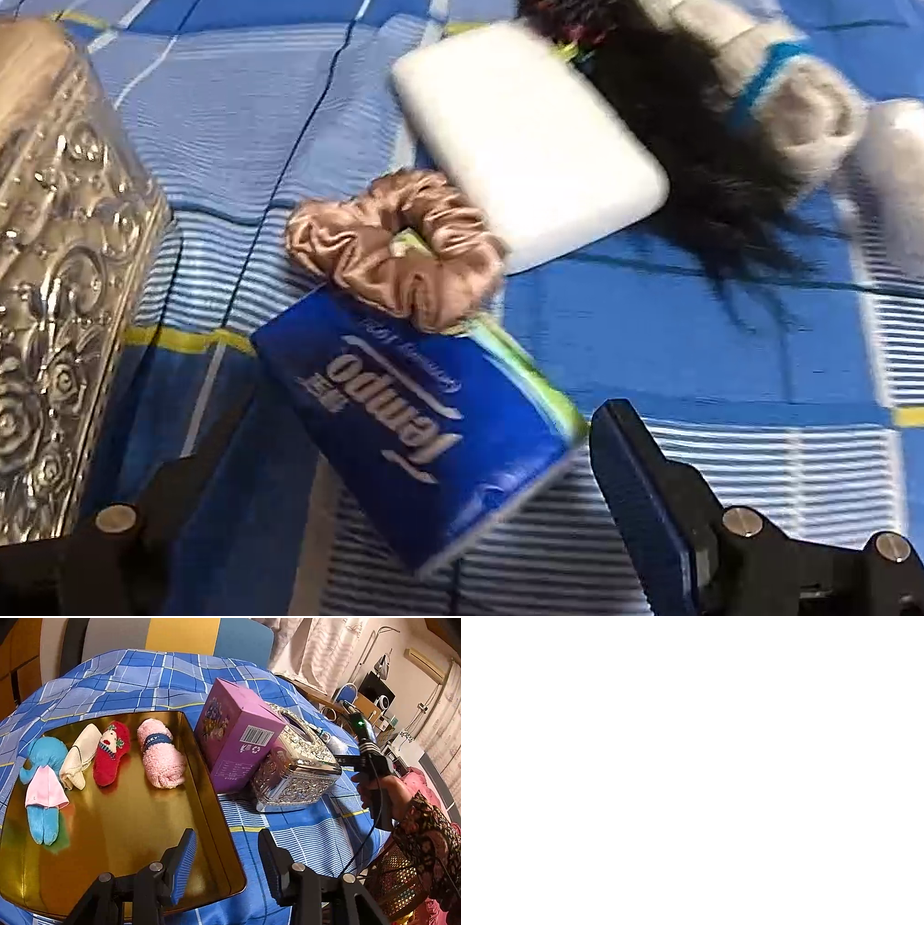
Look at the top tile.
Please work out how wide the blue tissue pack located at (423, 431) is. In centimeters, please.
5.4 cm
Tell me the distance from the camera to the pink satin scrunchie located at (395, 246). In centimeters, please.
14.6 cm
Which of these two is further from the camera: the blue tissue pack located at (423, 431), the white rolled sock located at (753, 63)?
The white rolled sock
